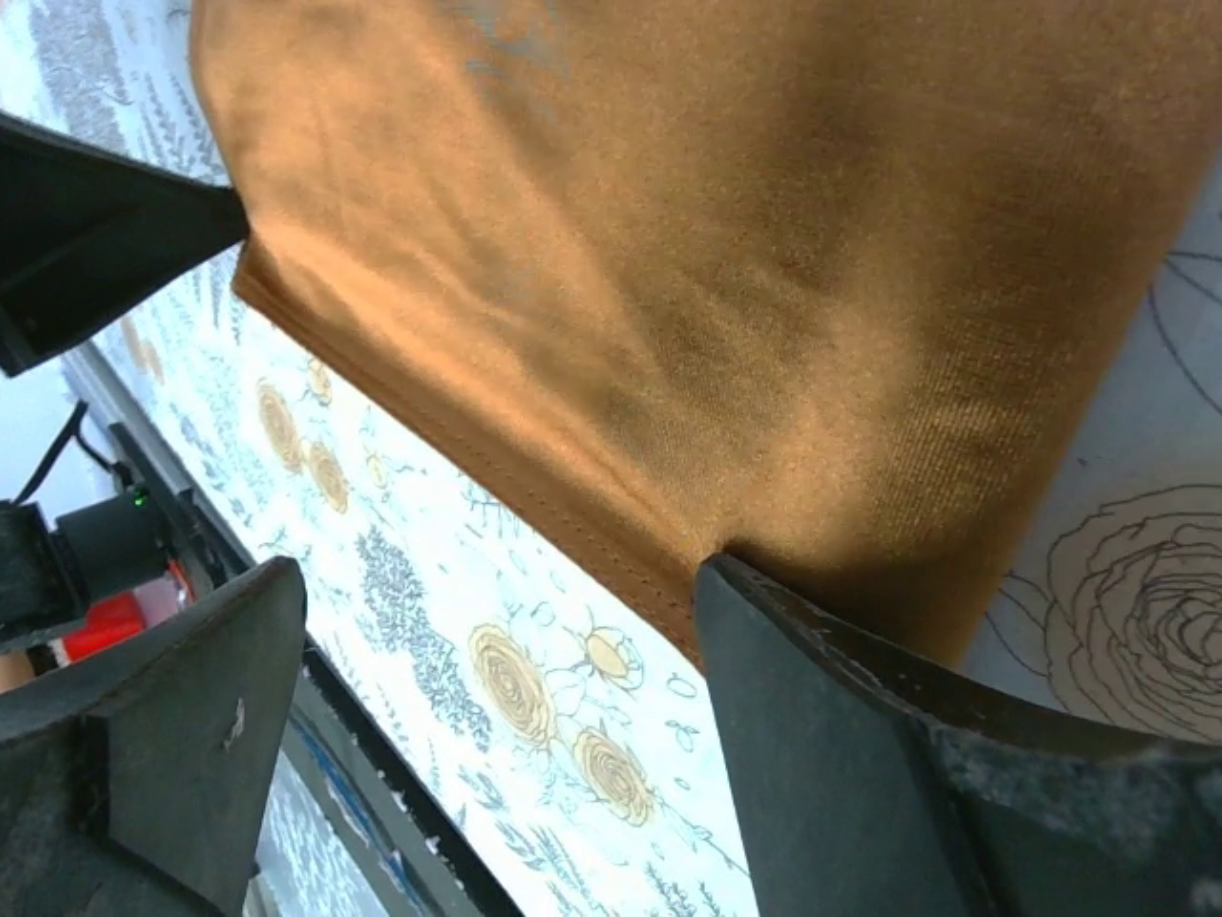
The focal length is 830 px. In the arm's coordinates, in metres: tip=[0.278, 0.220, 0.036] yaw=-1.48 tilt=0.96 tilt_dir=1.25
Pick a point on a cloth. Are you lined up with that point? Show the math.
Cloth: pixel (718, 249)
Going straight down, the gripper lands at: (619, 512)
Gap right in the picture: about 0.017 m
Gap up in the picture: about 0.057 m
Picture right, in the arm's axes = (cos(yaw), sin(yaw)) = (cos(-1.48), sin(-1.48)) = (0.091, -0.996)
Picture up, in the arm's axes = (-sin(yaw), cos(yaw)) = (0.996, 0.091)
Move = gap right * picture right + gap up * picture up = 0.017 * (0.091, -0.996) + 0.057 * (0.996, 0.091) = (0.058, -0.012) m
New position = tip + move = (0.278, 0.220) + (0.058, -0.012) = (0.336, 0.208) m
Length of the move = sqrt(0.058^2 + (-0.012)^2) = 0.059 m
Lined up (within 0.02 m)? 0.059 >= 0.02, so no
